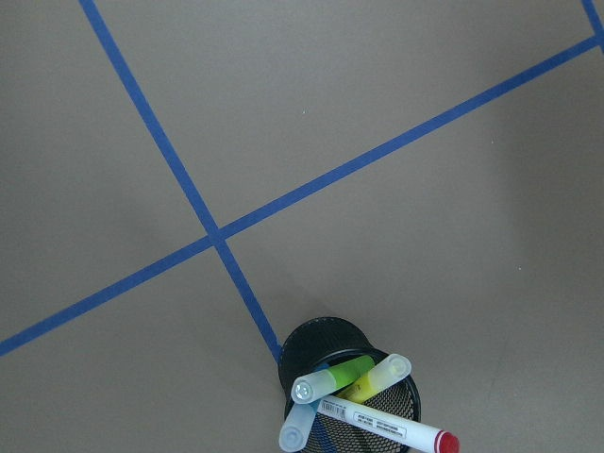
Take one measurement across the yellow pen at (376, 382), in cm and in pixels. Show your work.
True size ≈ 1.5 cm
Edges: (368, 371), (382, 390)
Apparent size = √((382 − 368)² + (390 − 371)²) = 24 px
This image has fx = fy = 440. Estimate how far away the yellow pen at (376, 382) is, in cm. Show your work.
Distance = focal length × true size / apparent size = 440 × 1.5 / 24 = 27.5 cm
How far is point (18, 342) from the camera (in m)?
0.343
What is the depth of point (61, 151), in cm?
34.3
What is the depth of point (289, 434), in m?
0.256
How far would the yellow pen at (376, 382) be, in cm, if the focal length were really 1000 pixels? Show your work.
Distance = focal length × true size / apparent size = 1000 × 1.5 / 24 = 62.5 cm
